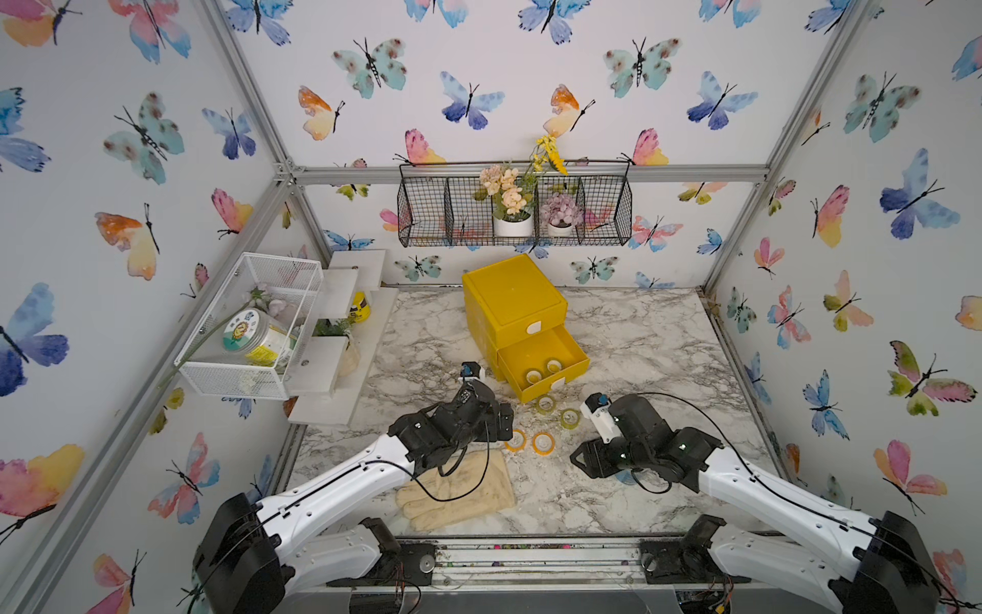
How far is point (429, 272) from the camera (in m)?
1.239
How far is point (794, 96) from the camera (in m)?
0.842
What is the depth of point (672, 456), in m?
0.570
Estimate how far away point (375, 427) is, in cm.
94.1
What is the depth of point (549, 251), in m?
1.181
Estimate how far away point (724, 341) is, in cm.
116.2
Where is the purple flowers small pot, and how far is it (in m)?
(560, 212), 0.887 m
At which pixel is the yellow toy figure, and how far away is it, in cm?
(362, 310), 109.5 cm
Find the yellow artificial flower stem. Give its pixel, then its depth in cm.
(543, 154), 83.8 cm
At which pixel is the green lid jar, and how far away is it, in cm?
(249, 328), 64.3 cm
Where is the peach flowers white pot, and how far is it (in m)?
(509, 190), 0.819 m
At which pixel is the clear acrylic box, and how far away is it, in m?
(251, 341), 0.633 m
